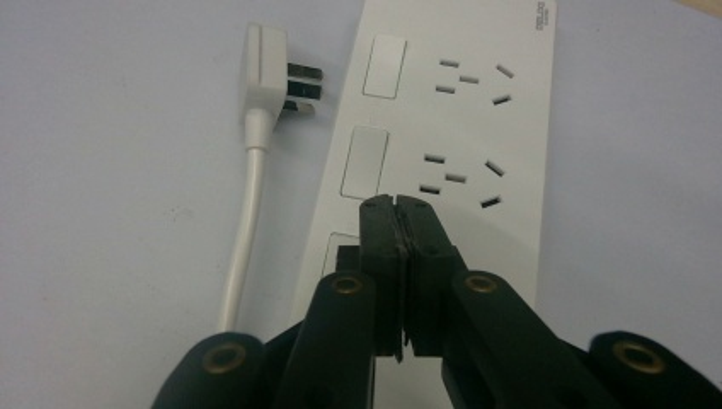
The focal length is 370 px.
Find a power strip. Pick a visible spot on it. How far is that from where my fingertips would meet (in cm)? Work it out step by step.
Where the fingertips would meet: pixel (389, 225), depth ≈ 11.2 cm
Power strip: pixel (441, 130), depth ≈ 14.6 cm
Ahead = object depth - fingertip depth = 14.6 - 11.2 = 3.4 cm
Right of the fingertips ≈ 2.3 cm
Down from the fingertips ≈ -3.6 cm
Straight-line distance = √(ahead² + right² + down²) = √(3.4² + 2.3² + (-3.6)²) = 5.5 cm
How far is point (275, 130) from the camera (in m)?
0.176
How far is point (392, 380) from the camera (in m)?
0.120
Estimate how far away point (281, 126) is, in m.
0.177
